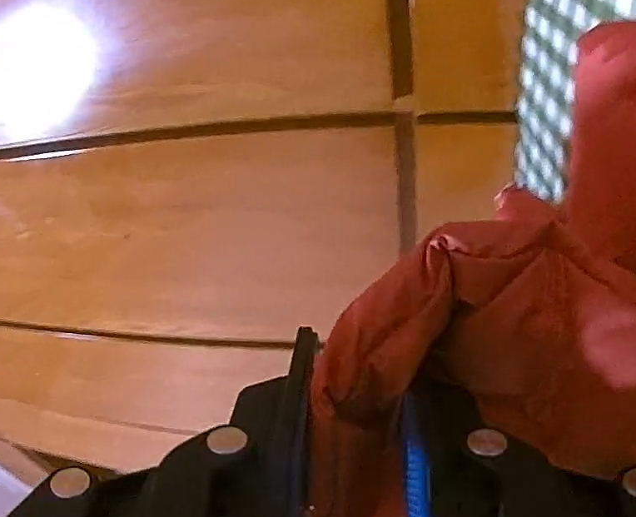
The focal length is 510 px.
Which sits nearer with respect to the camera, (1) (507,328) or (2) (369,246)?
(1) (507,328)

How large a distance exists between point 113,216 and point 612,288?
24.54 inches

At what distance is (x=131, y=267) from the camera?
27.19 inches

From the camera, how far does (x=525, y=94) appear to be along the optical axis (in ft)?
1.381

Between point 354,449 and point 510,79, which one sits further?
point 510,79

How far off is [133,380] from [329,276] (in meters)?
0.514

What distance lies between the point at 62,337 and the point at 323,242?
57.1 cm

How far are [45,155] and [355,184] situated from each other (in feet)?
1.261

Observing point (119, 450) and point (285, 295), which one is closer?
point (285, 295)

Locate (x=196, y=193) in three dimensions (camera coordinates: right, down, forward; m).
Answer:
(-0.142, -0.074, 0.580)

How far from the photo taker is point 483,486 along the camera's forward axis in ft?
0.246

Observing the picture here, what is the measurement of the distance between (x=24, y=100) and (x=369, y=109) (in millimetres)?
398

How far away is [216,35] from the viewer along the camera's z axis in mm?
436

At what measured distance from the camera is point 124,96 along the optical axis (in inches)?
19.45

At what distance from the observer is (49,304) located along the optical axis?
31.29 inches

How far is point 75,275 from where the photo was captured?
72.6 centimetres

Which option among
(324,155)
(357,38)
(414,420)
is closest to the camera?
(414,420)

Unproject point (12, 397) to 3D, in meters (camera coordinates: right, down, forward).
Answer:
(-0.811, 0.381, 1.145)

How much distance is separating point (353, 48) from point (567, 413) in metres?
0.405

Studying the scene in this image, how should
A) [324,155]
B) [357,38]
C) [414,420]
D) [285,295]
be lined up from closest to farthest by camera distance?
[414,420] → [357,38] → [324,155] → [285,295]

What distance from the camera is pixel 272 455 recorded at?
0.273 feet

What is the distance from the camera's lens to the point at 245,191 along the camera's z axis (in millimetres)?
572

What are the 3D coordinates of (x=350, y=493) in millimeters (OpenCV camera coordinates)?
(6, 48, 97)
